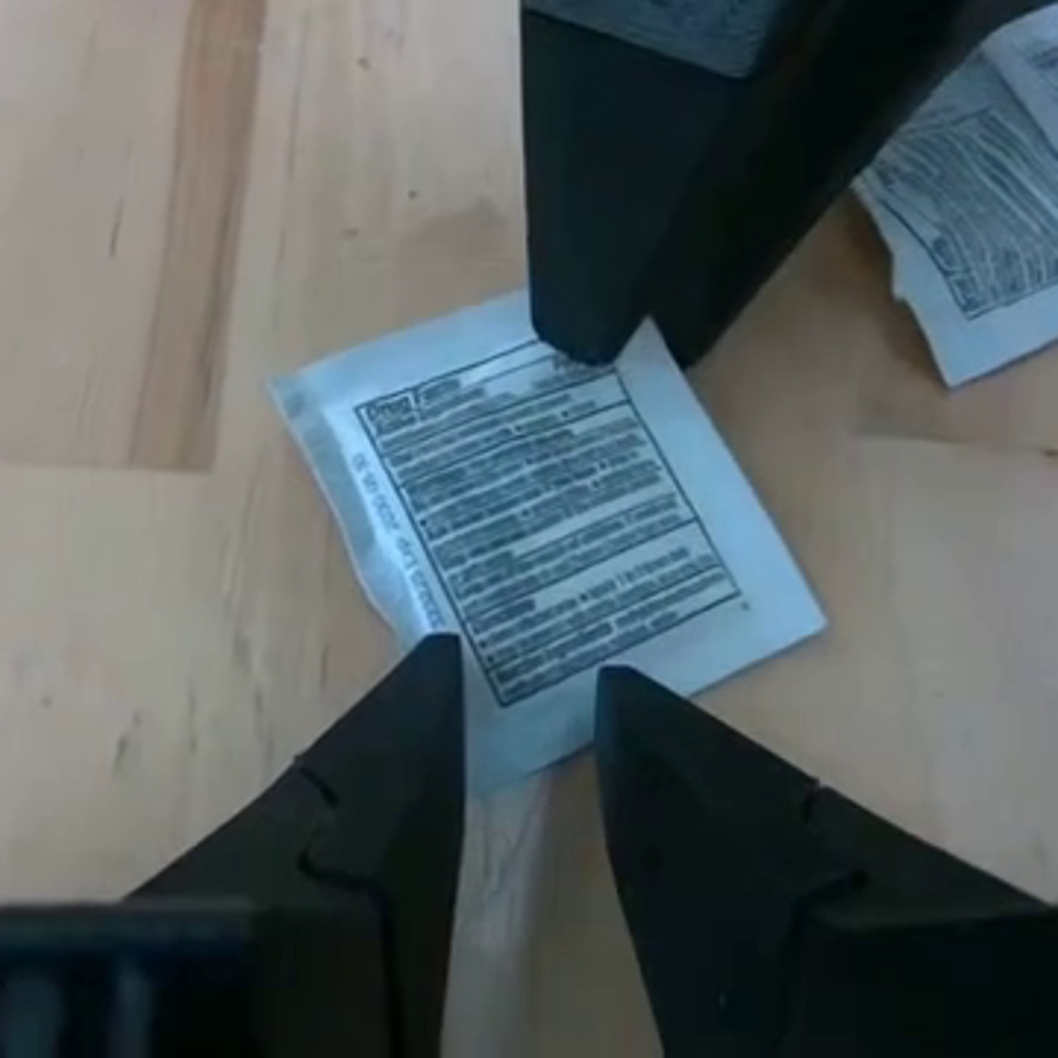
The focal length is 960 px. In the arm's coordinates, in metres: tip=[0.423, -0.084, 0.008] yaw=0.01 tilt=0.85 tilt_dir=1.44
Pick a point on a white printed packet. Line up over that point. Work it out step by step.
White printed packet: pixel (556, 527)
Where the gripper would land: (523, 705)
Error right in the picture ≈ 0.005 m
Error up in the picture ≈ 0.023 m
Picture right, in the arm's axes = (cos(yaw), sin(yaw)) = (cos(0.01), sin(0.01)) = (1.000, 0.010)
Picture up, in the arm's axes = (-sin(yaw), cos(yaw)) = (-0.010, 1.000)
Move = error right * picture right + error up * picture up = 0.005 * (1.000, 0.010) + 0.023 * (-0.010, 1.000) = (0.005, 0.023) m
Goal = tip + move = (0.423, -0.084) + (0.005, 0.023) = (0.428, -0.061) m
Length of the move = sqrt(0.005^2 + 0.023^2) = 0.024 m
Lined up before moving (within 0.02 m)? 0.024 >= 0.02, so no
